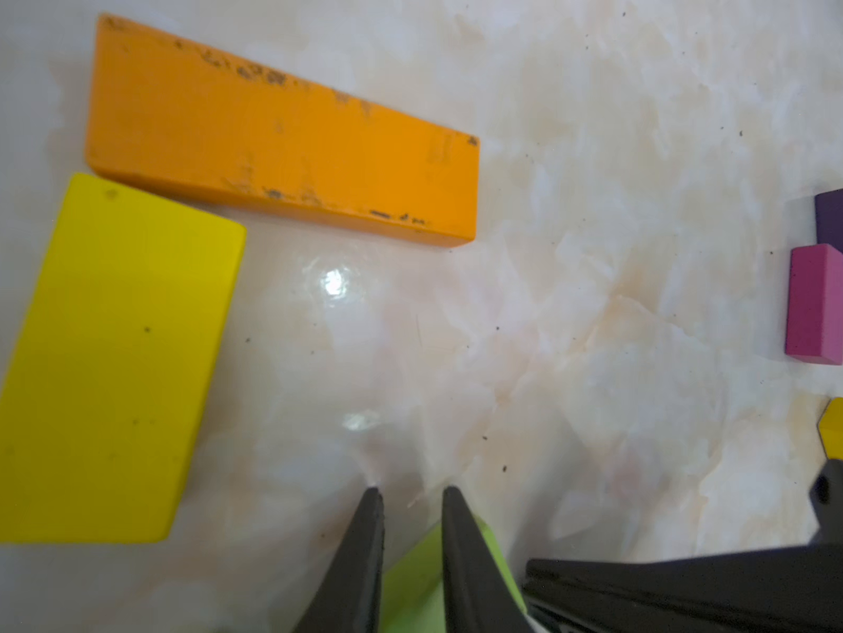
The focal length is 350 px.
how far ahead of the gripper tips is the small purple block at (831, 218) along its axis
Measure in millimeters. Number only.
156

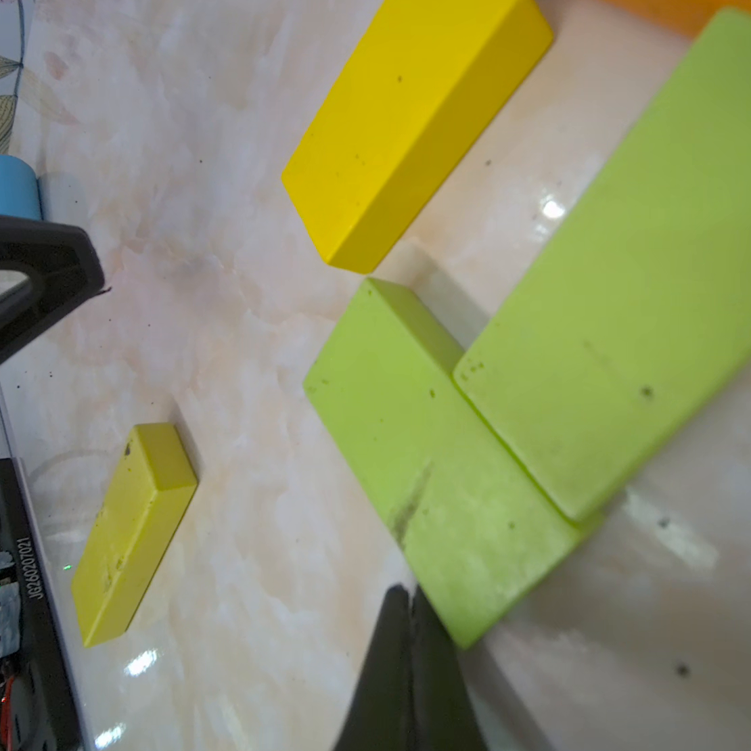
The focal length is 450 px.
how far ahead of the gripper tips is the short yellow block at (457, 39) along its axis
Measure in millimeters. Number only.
36

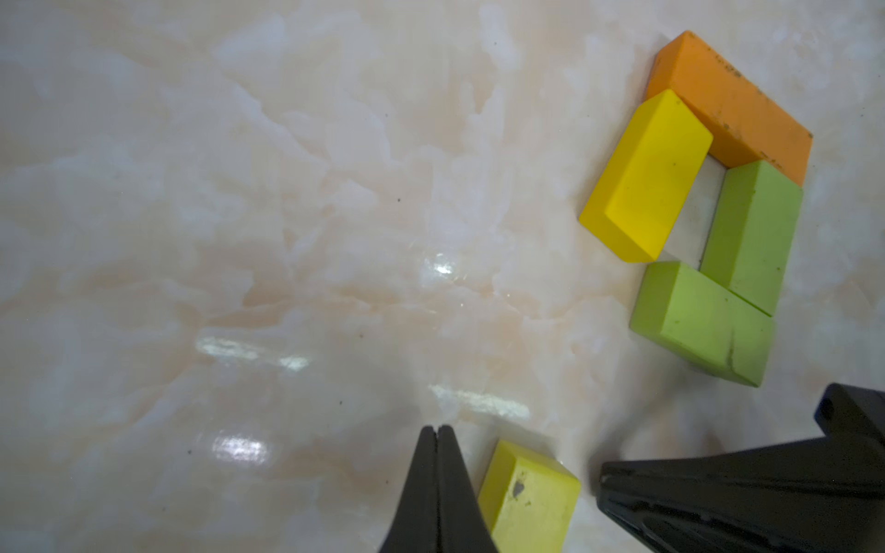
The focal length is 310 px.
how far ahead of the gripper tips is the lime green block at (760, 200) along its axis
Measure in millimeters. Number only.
72

